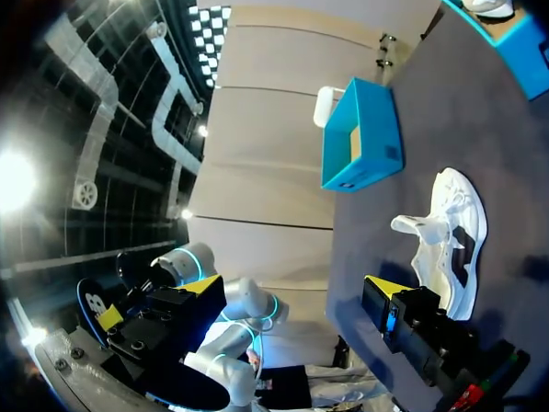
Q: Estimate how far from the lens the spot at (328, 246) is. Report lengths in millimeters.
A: Approx. 1821 millimetres
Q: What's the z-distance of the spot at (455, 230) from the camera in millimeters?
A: Approx. 200 millimetres
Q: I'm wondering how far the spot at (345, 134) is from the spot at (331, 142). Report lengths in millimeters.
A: Approx. 88 millimetres
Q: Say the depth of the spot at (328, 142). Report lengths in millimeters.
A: Approx. 822 millimetres
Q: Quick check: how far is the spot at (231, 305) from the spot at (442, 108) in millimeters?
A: Approx. 666 millimetres
